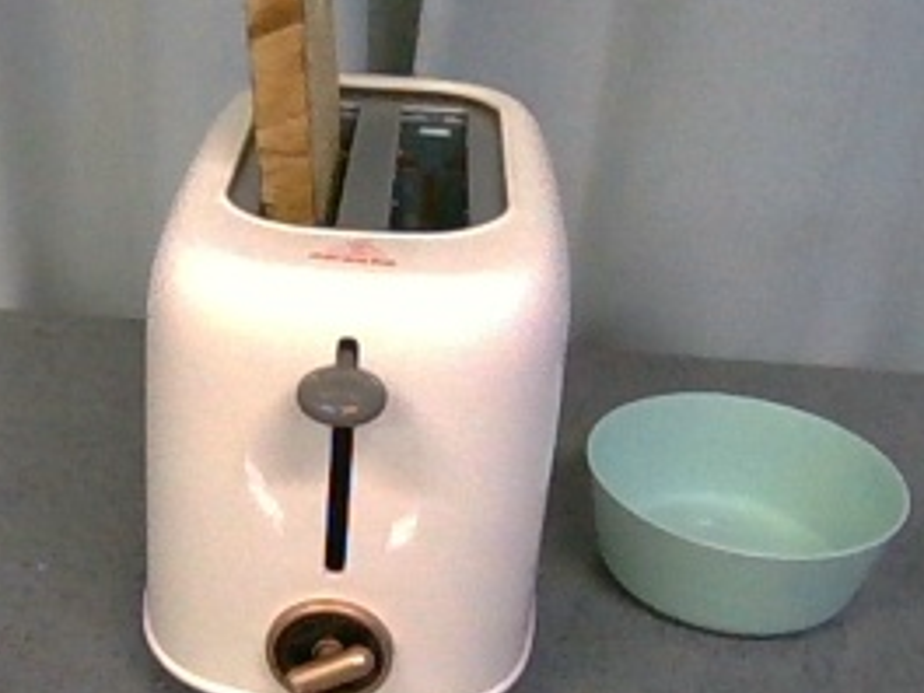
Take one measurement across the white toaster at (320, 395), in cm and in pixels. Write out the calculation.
True span ≈ 12.1 cm
Endpoints: (147, 385), (559, 409)
Span in the image = √((559 − 147)² + (409 − 385)²) = 413 px
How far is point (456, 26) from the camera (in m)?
0.626
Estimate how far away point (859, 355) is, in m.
0.727
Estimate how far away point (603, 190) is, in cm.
69.5
